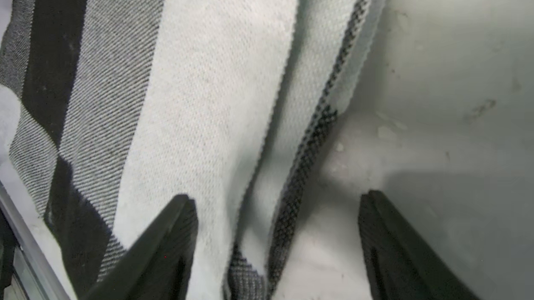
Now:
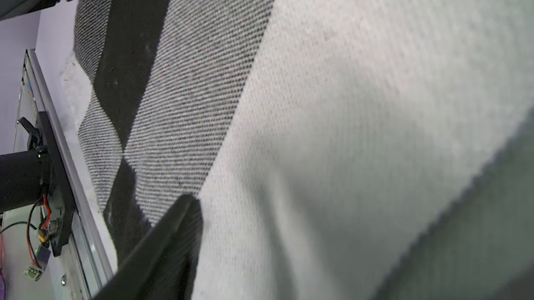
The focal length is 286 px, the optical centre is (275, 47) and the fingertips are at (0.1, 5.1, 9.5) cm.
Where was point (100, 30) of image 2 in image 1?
[24, 44]
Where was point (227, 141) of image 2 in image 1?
[147, 100]
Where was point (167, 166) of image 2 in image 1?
[99, 142]
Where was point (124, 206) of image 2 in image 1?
[63, 199]
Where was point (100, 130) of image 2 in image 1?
[33, 142]
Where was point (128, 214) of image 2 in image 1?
[68, 202]
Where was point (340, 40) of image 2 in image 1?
out of view
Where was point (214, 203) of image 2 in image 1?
[141, 155]
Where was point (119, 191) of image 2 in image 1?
[58, 188]
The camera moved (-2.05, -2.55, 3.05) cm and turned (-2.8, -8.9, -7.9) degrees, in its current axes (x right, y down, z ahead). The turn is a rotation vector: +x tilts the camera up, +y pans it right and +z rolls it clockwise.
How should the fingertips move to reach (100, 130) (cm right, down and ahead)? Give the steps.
Match in image 1: (33, 142)
Lens distortion: small
With the camera's turn undone = (33, 142) rotated by (2.8, 8.9, 7.9) degrees = (95, 90)
Shift in y = 90 - 130 = -40 px
Pixels from centre = 90 - 47 = 43 px
Depth = (focal length * move down - pixels from centre * move ahead) / shift = (286 * (-2.55) - 43 * 3.05) / (-40) = (-729.3 - 131.15) / (-40) = -860.45 / (-40) = 21.5 cm
Right of the camera ~ -13.2 cm
Down from the camera ~ 5.8 cm
From the fingertips = (right, down, depth) - fingertips = (-13.2, 5.8, 21.5) - (0.1, 5.1, 9.5) = (-13.3, 0.7, 12.0) cm
Between the fingers? no
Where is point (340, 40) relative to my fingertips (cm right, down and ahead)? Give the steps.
Match in image 1: out of view, so can't triangulate
Estimated depth ~ 8.3 cm
Right of the camera = (x - centre x) * depth / focal length = (340 - 275) * 8.3 / 286 = 1.9 cm
Down from the camera = (y - centre y) * depth / focal length = (40 - 47) * 8.3 / 286 = -0.2 cm
From the fingertips = (right, down, depth) - fingertips = (1.9, -0.2, 8.3) - (0.1, 5.1, 9.5) = (1.8, -5.3, -1.2) cm
Between the fingers? no
